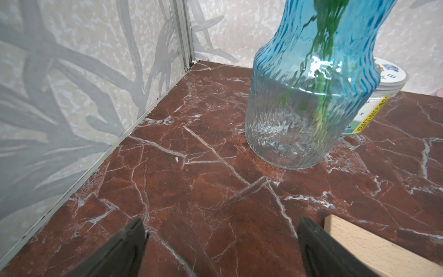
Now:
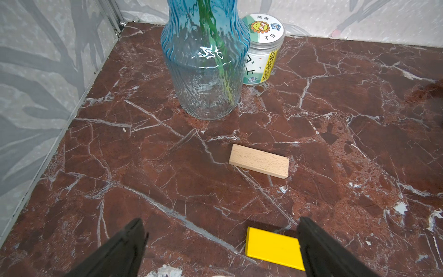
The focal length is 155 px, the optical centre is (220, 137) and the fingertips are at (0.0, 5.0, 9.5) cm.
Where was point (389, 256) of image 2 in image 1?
out of view
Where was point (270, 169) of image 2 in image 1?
out of view
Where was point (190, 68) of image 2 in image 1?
[291, 91]
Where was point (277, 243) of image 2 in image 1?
out of view
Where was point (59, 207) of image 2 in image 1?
[72, 248]
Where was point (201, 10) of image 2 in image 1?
[326, 21]
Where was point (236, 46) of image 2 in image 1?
[364, 73]
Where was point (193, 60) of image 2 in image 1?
[300, 80]
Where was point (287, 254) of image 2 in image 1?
out of view
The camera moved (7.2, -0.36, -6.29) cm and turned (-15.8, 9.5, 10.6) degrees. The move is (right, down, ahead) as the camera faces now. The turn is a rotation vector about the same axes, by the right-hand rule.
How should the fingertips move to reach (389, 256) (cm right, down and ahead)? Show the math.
In image 1: out of view, so can't triangulate
Estimated depth: about 20.3 cm
Right of the camera: about 22.2 cm
Down from the camera: about 14.6 cm
Offset = (right, down, depth) - fingertips = (22.2, 14.6, 20.3) - (0.0, 5.0, 9.5) = (22.2, 9.6, 10.8) cm
Between the fingers? no
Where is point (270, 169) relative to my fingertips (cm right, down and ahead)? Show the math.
In image 1: out of view, so can't triangulate
Estimated depth: about 23.5 cm
Right of the camera: about 7.5 cm
Down from the camera: about 4.5 cm
Offset = (right, down, depth) - fingertips = (7.5, 4.5, 23.5) - (0.0, 5.0, 9.5) = (7.5, -0.5, 14.0) cm
Between the fingers? no
